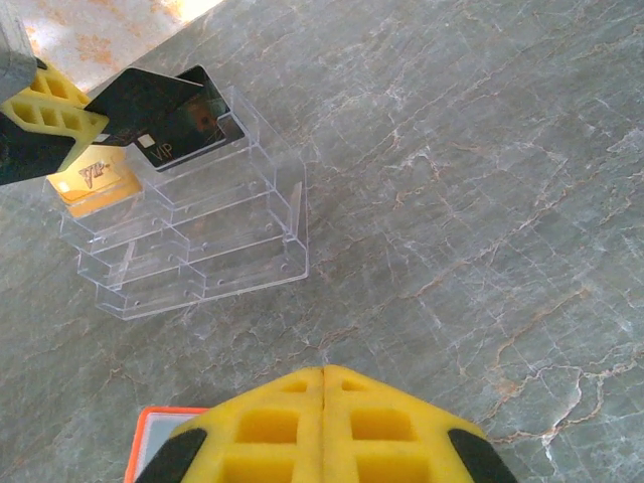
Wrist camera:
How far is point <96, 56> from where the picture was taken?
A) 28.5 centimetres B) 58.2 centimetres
B
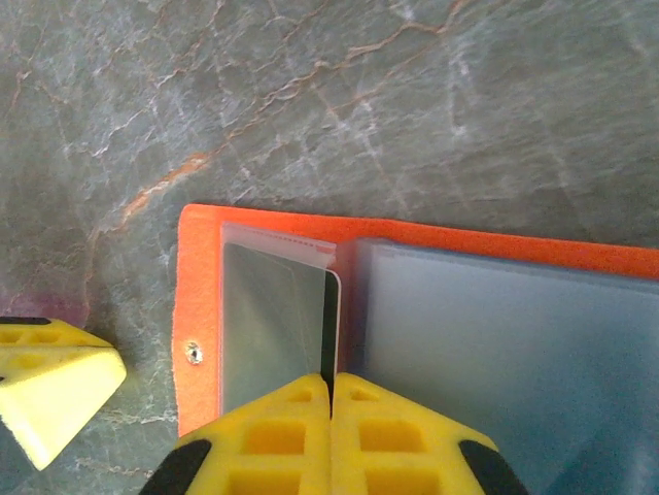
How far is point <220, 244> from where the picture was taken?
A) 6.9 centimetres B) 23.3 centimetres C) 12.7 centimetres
C
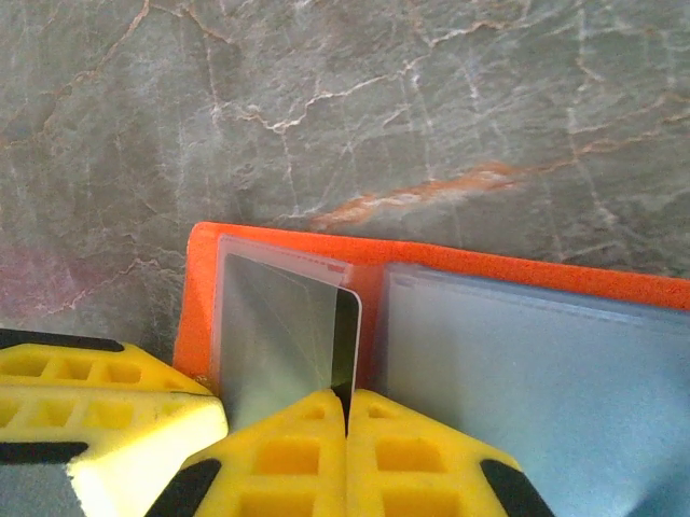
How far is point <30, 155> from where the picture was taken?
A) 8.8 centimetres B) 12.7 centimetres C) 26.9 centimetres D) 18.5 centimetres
D
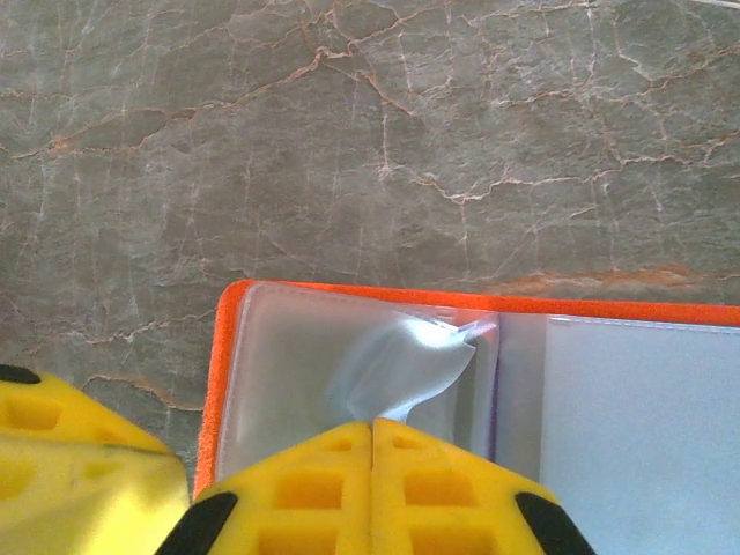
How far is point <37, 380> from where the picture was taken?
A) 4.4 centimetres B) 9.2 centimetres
B
